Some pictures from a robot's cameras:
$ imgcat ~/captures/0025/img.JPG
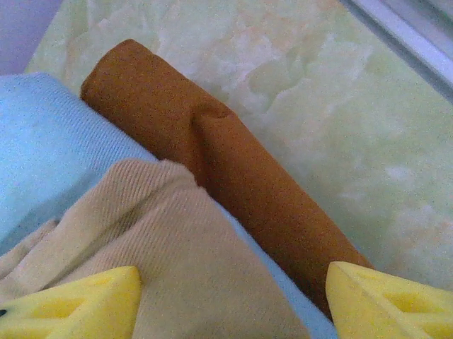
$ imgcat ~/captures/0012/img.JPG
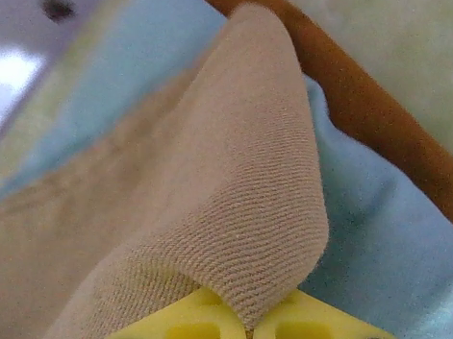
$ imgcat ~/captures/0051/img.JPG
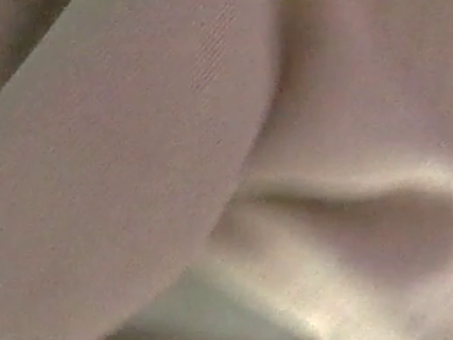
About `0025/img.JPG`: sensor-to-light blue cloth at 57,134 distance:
119 mm.
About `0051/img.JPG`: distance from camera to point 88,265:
177 mm.
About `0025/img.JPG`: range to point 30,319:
61 mm.
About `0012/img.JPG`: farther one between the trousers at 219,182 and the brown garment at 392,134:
The brown garment.
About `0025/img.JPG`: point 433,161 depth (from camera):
155 mm.
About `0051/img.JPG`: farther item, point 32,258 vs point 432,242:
Point 432,242.
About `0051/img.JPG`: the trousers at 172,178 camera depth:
187 mm.
